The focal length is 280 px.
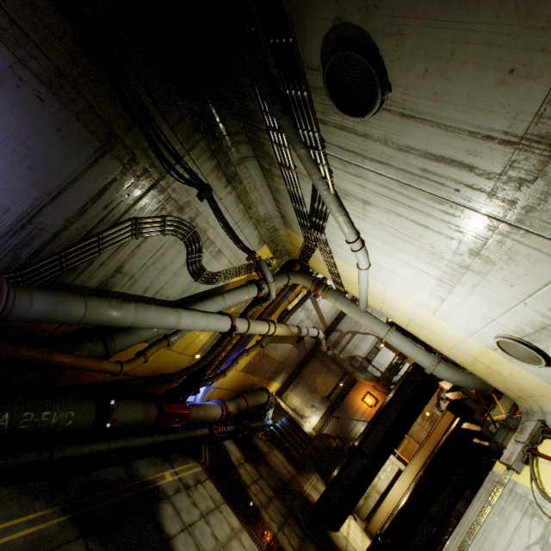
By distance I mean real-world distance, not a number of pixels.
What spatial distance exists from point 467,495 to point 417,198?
51.0ft

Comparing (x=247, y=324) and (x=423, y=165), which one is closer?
(x=423, y=165)

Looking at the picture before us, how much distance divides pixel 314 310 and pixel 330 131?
13394 mm

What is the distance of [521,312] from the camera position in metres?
4.30

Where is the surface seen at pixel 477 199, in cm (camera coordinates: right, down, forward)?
(238, -90, 325)

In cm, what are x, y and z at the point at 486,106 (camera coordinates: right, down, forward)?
(188, -150, 245)

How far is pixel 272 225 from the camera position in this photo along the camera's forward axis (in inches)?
347

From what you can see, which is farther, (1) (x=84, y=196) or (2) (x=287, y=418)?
(2) (x=287, y=418)

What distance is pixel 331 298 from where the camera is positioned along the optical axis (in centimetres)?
992

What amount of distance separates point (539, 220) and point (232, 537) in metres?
8.91

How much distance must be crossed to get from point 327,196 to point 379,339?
17.2 m

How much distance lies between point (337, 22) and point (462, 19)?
119cm

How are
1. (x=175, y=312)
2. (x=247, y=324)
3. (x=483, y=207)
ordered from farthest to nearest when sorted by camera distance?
(x=247, y=324)
(x=175, y=312)
(x=483, y=207)

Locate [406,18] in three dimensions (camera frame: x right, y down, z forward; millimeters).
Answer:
(1116, -2184, 2342)

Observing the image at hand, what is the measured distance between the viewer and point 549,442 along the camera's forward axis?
18.1ft

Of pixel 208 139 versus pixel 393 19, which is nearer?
pixel 393 19

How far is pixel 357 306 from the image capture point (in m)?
9.53

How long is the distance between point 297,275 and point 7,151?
8.18m

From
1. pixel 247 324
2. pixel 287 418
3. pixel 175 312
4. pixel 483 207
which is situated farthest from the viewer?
pixel 287 418

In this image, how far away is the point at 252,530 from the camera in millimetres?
7555

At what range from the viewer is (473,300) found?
4.91 m

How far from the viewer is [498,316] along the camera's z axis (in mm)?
4777

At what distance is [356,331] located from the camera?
812 inches
